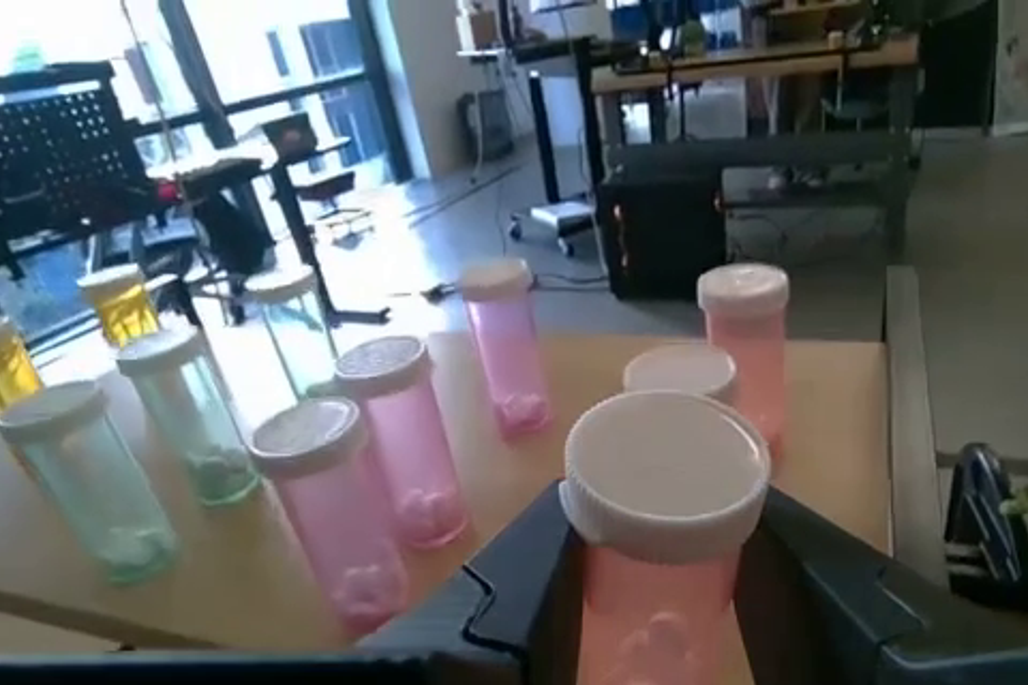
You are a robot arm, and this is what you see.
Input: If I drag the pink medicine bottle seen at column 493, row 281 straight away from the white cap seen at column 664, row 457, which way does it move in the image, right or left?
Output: left
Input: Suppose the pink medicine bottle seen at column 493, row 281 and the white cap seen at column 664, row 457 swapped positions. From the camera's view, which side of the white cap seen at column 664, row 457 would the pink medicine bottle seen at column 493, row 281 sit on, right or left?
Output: right
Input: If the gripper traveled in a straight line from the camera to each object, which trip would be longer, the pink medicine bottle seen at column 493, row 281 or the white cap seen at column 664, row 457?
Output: the pink medicine bottle
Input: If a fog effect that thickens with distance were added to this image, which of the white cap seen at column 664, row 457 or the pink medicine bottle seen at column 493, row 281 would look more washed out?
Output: the pink medicine bottle
